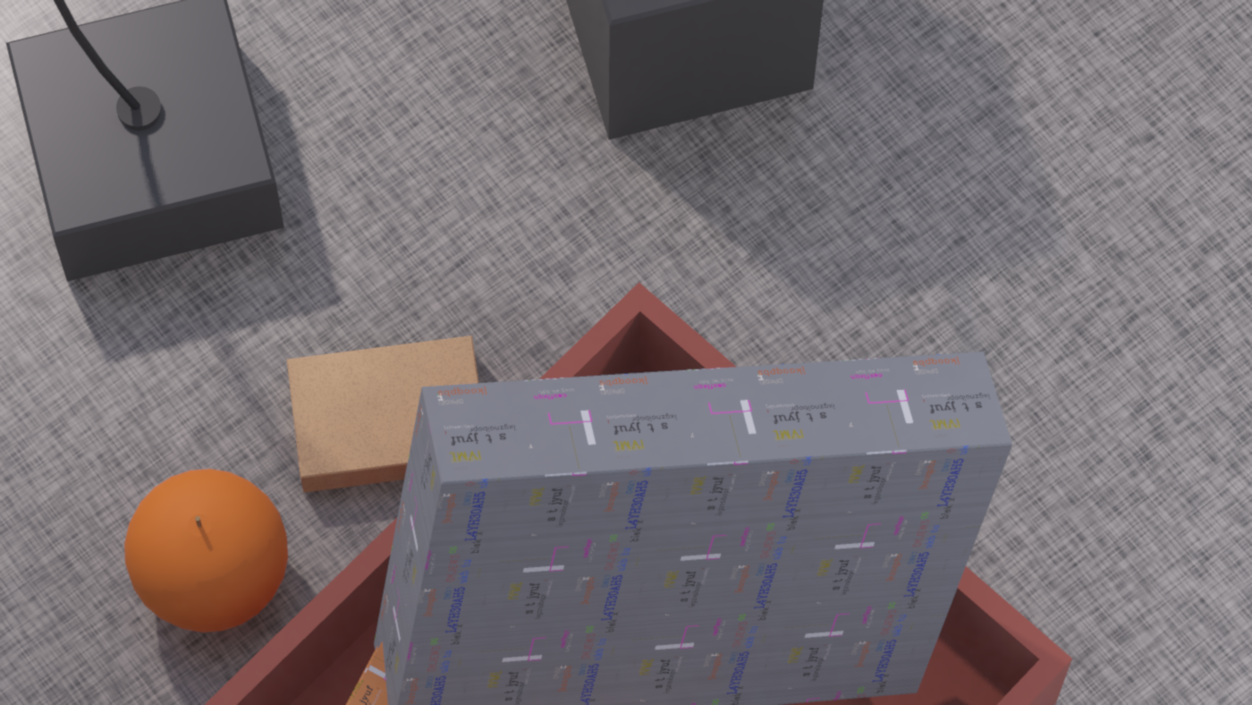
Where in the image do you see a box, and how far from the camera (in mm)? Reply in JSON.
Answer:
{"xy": [367, 408], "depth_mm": 2083}

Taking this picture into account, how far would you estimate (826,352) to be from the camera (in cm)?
212.2

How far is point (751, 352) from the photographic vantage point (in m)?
2.122

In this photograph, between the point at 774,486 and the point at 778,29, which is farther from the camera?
the point at 778,29

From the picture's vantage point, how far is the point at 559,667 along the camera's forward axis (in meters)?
1.907

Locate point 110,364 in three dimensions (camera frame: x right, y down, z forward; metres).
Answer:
(-0.278, 0.007, 2.116)

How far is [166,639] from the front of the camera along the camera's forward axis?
205.8 cm

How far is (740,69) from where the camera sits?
6.990ft

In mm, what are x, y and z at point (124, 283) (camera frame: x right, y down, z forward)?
(-273, -38, 2135)

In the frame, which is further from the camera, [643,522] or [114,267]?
[114,267]

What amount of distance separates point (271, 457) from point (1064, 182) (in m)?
0.461

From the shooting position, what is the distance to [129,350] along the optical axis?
212.0cm

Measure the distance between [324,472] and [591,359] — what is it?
6.14 inches

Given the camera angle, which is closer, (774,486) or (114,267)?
(774,486)

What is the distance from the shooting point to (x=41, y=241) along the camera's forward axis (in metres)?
2.144

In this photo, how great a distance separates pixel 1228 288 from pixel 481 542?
529 mm

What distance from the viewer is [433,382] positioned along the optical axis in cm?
208.9

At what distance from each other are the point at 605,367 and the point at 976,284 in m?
0.216
